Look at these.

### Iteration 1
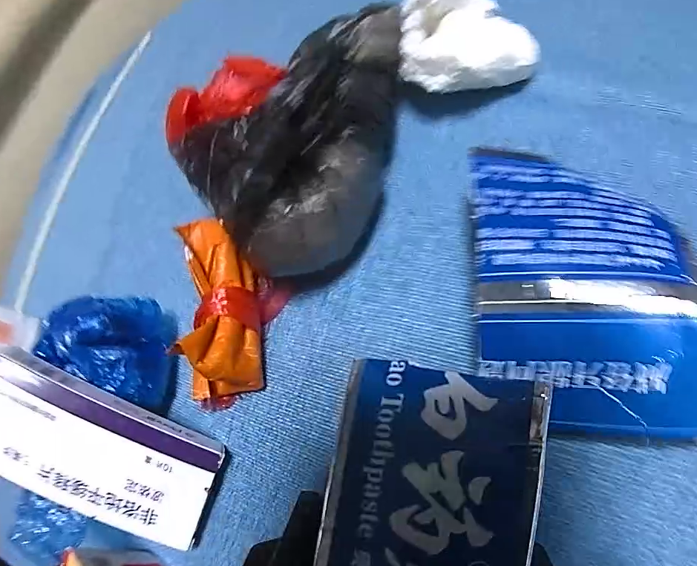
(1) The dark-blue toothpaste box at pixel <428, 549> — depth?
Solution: 7.4 cm

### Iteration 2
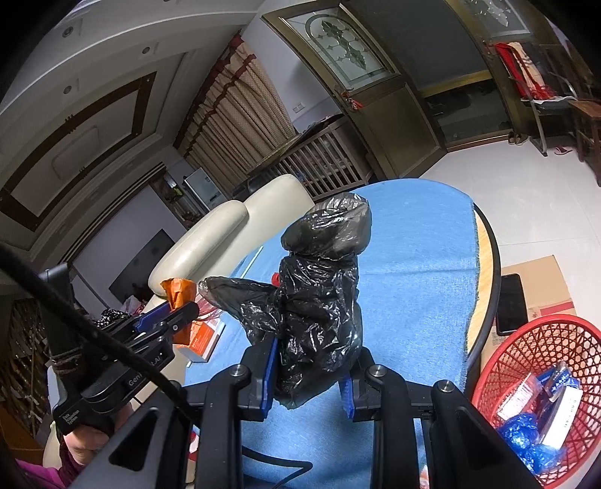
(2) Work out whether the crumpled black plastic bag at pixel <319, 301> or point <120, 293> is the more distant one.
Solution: point <120, 293>
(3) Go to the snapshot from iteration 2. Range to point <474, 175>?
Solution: 141.5 cm
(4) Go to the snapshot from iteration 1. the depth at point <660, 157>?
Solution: 14.6 cm

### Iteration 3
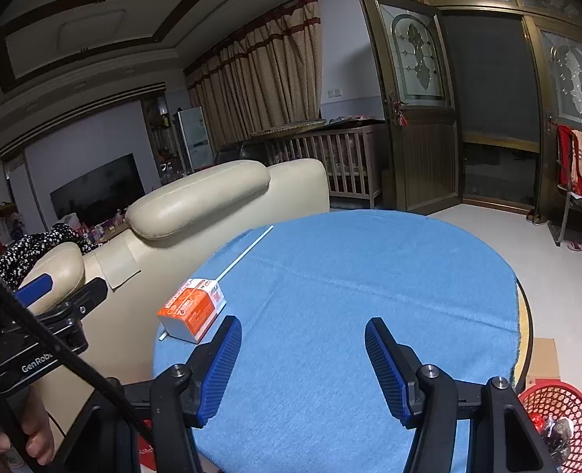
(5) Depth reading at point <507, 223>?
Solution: 173.7 cm
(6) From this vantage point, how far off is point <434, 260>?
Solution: 57.0 cm
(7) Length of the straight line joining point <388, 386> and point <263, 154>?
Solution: 332.3 cm
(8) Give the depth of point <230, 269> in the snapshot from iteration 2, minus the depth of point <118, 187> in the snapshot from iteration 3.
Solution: -244.2 cm
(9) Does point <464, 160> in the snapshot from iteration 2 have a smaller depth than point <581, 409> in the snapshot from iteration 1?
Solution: no
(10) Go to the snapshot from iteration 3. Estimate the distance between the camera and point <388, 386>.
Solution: 8.2 cm
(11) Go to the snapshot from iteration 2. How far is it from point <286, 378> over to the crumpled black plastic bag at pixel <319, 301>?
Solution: 3.8 cm
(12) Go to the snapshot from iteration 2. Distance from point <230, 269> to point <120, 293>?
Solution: 382.7 cm
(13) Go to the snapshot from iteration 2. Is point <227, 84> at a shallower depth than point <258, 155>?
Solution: yes
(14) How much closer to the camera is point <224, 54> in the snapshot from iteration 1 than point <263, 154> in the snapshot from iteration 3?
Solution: 280.5 cm
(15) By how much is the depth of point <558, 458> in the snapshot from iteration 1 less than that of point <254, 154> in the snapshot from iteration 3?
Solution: 329.5 cm
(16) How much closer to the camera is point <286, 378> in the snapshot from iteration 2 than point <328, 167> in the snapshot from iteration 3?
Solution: 238.3 cm
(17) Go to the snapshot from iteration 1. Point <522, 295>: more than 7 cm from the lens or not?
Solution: yes
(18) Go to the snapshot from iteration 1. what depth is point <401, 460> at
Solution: 8.5 cm
